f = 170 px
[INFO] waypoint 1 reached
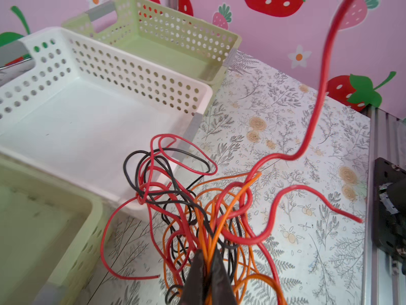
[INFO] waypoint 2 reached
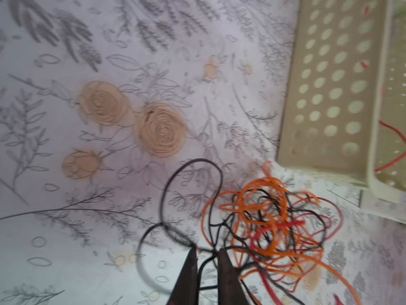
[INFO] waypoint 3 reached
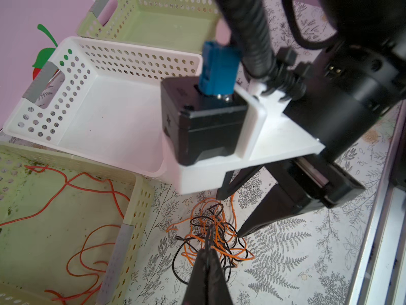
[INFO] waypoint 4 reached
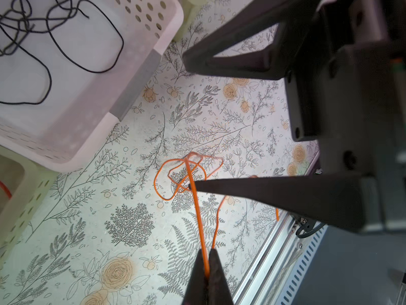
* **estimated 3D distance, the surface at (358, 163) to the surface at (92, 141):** 187 millimeters.
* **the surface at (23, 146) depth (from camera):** 146 millimeters.
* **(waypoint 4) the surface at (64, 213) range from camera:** 213 millimeters.
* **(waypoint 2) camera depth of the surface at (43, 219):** 103 millimeters.
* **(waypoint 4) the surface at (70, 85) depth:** 225 millimeters.
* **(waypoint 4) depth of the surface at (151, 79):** 267 millimeters.
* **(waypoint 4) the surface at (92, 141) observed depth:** 158 millimeters.
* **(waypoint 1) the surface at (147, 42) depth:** 478 millimeters.
